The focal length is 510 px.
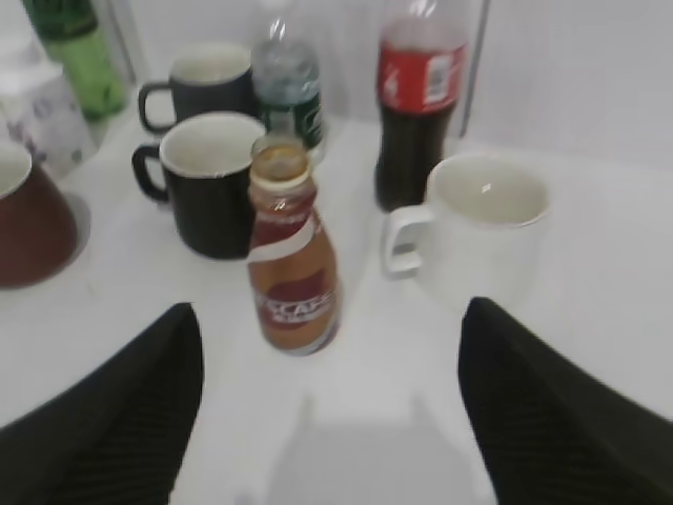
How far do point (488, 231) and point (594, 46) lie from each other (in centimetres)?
22.1

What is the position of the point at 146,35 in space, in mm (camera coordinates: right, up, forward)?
(-207, 214, 561)

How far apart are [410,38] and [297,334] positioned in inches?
7.50

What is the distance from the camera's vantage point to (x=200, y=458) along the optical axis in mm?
272

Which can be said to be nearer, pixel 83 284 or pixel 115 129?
pixel 83 284

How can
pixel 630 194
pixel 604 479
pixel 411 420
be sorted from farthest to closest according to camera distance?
pixel 630 194 > pixel 411 420 > pixel 604 479

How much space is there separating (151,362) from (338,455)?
8.21 inches

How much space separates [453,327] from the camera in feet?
1.042

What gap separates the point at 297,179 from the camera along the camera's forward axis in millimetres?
231

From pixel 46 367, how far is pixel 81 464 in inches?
11.44

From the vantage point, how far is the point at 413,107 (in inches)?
13.51

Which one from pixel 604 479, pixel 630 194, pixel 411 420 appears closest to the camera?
pixel 604 479

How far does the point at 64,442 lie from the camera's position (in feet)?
0.219

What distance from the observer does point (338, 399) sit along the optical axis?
0.950 feet

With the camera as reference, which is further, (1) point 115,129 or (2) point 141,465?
(1) point 115,129

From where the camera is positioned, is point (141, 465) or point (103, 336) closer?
point (141, 465)

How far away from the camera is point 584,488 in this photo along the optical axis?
0.223 ft

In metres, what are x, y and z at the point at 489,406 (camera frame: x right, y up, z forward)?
(0.028, -0.032, 0.097)

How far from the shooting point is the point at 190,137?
36.5 cm

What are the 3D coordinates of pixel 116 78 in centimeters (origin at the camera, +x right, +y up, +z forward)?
(-22.7, 15.8, 53.1)

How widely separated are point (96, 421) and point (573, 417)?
0.066 m

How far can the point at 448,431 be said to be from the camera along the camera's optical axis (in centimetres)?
27.6

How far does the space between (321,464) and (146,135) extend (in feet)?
1.133
